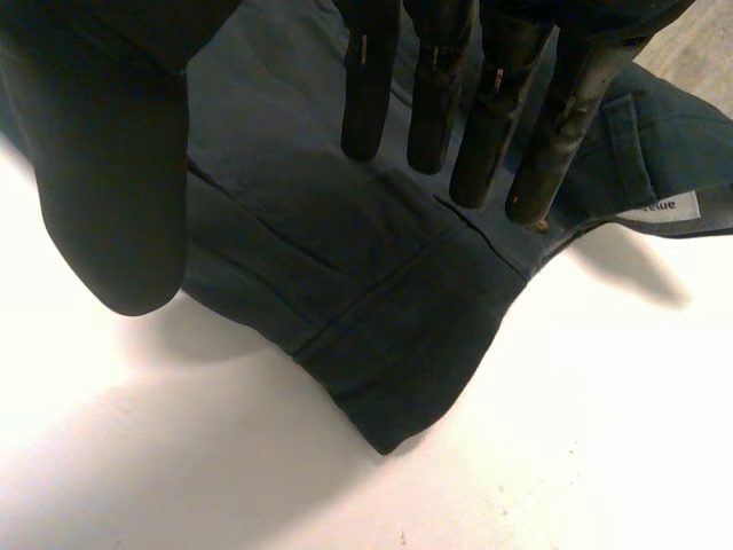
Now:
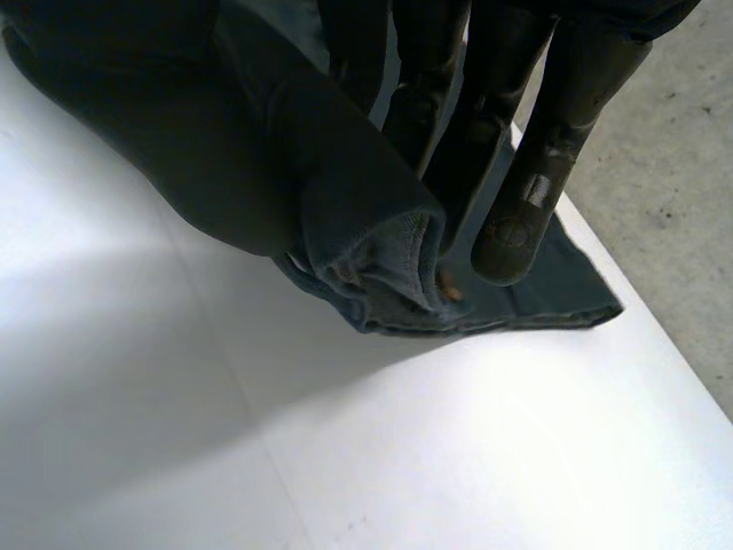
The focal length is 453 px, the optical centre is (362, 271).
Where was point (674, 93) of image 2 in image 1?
out of view
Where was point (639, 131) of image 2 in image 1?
out of view
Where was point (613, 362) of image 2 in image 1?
out of view
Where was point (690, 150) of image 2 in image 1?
out of view
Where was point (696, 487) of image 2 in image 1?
out of view
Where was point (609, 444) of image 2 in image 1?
out of view
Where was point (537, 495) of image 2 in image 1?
out of view
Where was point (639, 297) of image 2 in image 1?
out of view
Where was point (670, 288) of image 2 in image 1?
out of view
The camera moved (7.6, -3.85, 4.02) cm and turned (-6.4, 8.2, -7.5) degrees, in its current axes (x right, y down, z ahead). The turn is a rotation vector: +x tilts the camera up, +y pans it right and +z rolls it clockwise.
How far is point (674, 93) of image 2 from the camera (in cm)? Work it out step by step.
In image 1: out of view, so can't triangulate
Depth by eye ~ 50.8 cm
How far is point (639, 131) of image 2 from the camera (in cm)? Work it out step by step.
In image 1: out of view, so can't triangulate
Depth by eye ~ 53.5 cm
